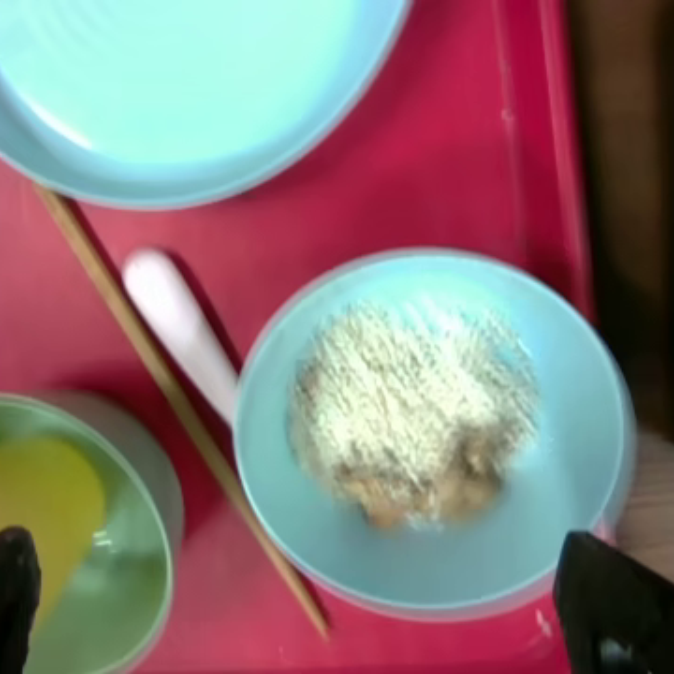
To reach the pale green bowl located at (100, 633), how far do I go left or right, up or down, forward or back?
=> 8.1 centimetres to the left, 14.5 centimetres down, 10.4 centimetres forward
